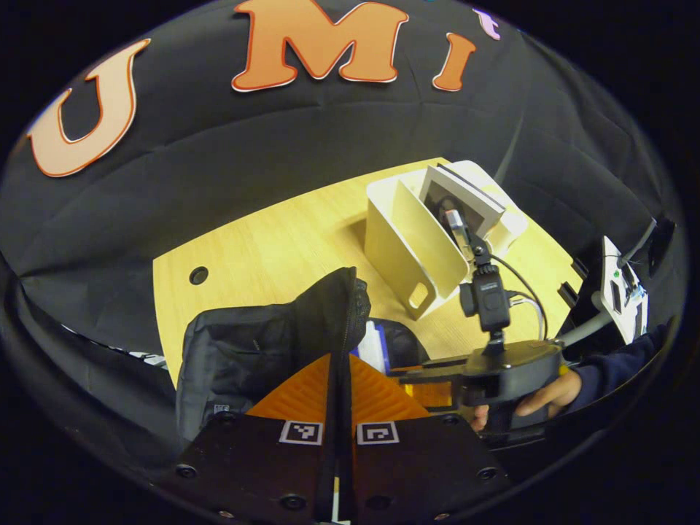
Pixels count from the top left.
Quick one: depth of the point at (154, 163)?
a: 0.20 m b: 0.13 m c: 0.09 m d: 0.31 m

d

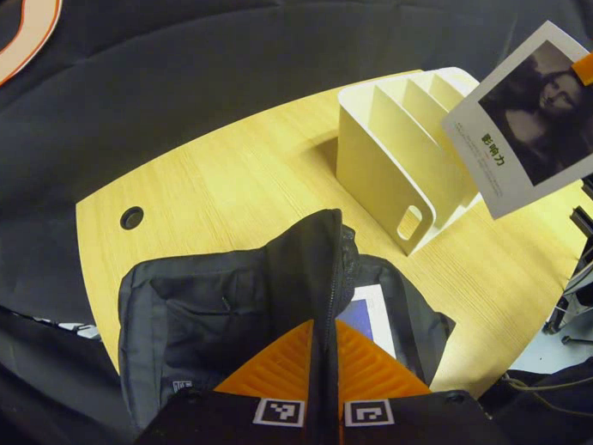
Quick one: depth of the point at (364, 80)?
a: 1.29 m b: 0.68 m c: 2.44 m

b

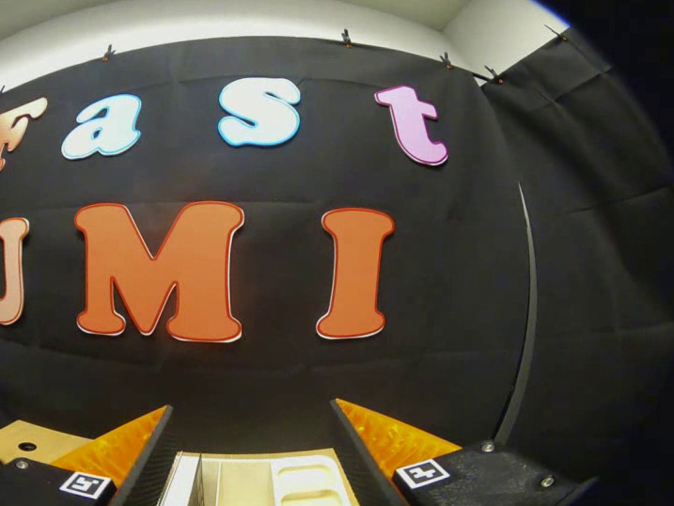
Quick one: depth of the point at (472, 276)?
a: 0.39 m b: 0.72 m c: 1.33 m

b

